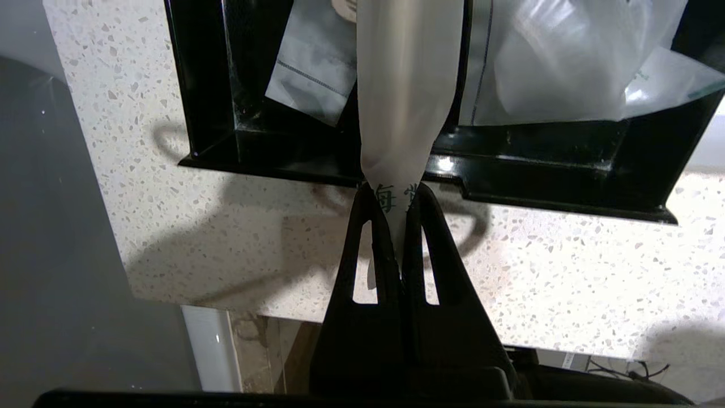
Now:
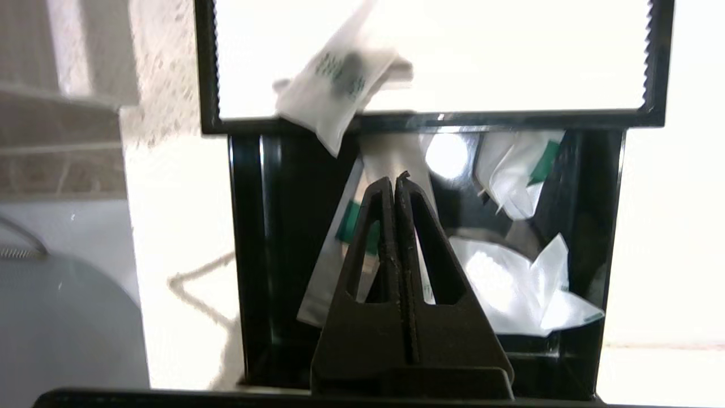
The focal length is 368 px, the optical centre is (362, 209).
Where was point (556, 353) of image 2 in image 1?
[608, 166]
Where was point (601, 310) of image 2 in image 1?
[721, 77]
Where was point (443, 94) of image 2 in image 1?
out of view
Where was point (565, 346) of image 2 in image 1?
[625, 155]
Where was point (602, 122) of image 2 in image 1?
out of view
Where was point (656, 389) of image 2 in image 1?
[718, 224]
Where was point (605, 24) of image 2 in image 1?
out of view
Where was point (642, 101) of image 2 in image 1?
out of view
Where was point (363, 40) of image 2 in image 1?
out of view
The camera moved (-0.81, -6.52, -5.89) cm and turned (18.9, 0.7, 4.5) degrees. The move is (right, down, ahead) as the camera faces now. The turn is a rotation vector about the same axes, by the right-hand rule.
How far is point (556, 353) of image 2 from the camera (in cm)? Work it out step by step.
In image 1: (608, 166)
Lens distortion: small
Without the rotation = (608, 166) rotated by (-18.9, -0.7, -4.5) degrees = (604, 269)
Parallax in y = 269 - 353 = -84 px
Pixels from centre = 269 - 209 = 60 px
Depth = (focal length * move down - pixels from centre * move ahead) / parallax = (368 * (-6.52) - 60 * (-5.89)) / (-84) = (-2399.36 - (-353.4)) / (-84) = -2045.96 / (-84) = 24.4 cm
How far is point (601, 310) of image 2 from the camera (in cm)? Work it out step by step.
In image 1: (721, 77)
Lens distortion: small
Without the rotation = (721, 77) rotated by (-18.9, -0.7, -4.5) degrees = (682, 179)
Parallax in y = 179 - 310 = -131 px
Pixels from centre = 179 - 209 = -30 px
Depth = (focal length * move down - pixels from centre * move ahead) / parallax = (368 * (-6.52) - (-30) * (-5.89)) / (-131) = (-2399.36 - 176.7) / (-131) = -2576.06 / (-131) = 19.7 cm
